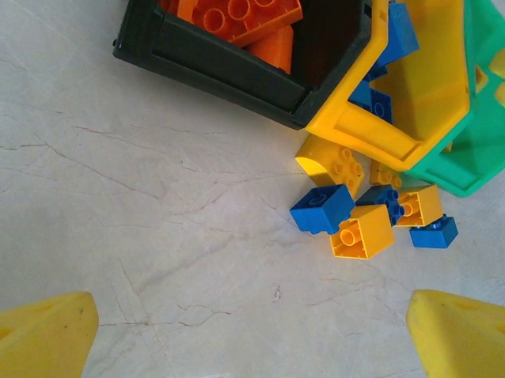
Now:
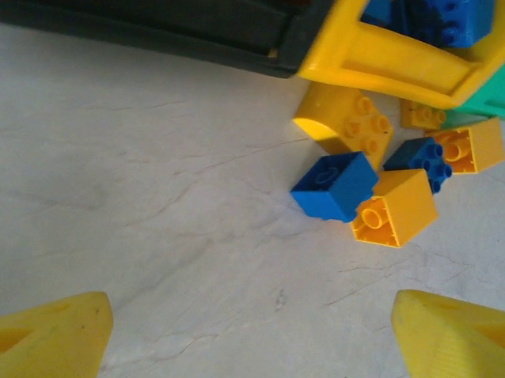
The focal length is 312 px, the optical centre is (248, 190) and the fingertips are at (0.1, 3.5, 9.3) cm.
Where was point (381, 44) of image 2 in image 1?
[360, 118]
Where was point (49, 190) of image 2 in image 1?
[131, 180]
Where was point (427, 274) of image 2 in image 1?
[385, 294]
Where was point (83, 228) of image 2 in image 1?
[148, 211]
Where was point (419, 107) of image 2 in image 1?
[384, 171]
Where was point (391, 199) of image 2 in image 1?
[363, 222]
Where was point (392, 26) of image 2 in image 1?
[367, 108]
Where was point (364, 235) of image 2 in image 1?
[341, 251]
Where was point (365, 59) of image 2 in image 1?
[349, 125]
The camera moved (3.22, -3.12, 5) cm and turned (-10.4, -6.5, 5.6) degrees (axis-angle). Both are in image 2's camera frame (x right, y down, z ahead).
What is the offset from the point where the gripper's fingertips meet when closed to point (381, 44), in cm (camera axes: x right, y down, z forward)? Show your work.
In image 1: (360, 118)
Lens distortion: small
Corrected for the turn = (360, 118) rotated by (10.4, 6.5, -5.6) degrees = (399, 36)
Disparity in x = 399 − 381 = 18 px
Pixels from centre = 399 − 248 = 151 px
Depth = (focal length × move right − pixels from centre × move ahead) ÷ disparity = (312 × 3.22 − 151 × 5) ÷ 18 = (1004.64 − 755) ÷ 18 = 249.64 ÷ 18 = 13.9 cm
Right of the camera = (x − centre x) × depth ÷ focal length = (381 − 248) × 13.9 ÷ 312 = 5.9 cm
Down from the camera = (y − centre y) × depth ÷ focal length = (44 − 190) × 13.9 ÷ 312 = -6.5 cm
Offset = (right, down, depth) − fingertips = (5.9, -6.5, 13.9) − (0.1, 3.5, 9.3) = (5.8, -10.0, 4.6) cm
Is that point where the fingertips would close? no
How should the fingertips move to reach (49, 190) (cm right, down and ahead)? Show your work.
In image 1: (131, 180)
Lens distortion: small
Corrected for the turn = (131, 180) rotated by (10.4, 6.5, -5.6) degrees = (165, 133)
Disparity in x = 165 − 49 = 116 px
Pixels from centre = 165 − 248 = -83 px
Depth = (focal length × move right − pixels from centre × move ahead) ÷ disparity = (312 × 3.22 − (-83) × 5) ÷ 116 = (1004.64 − (-415)) ÷ 116 = 1419.64 ÷ 116 = 12.2 cm
Right of the camera = (x − centre x) × depth ÷ focal length = (49 − 248) × 12.2 ÷ 312 = -7.8 cm
Down from the camera = (y − centre y) × depth ÷ focal length = (190 − 190) × 12.2 ÷ 312 = 0.0 cm
Offset = (right, down, depth) − fingertips = (-7.8, 0.0, 12.2) − (0.1, 3.5, 9.3) = (-7.9, -3.5, 2.9) cm
Is that point where the fingertips would close? no
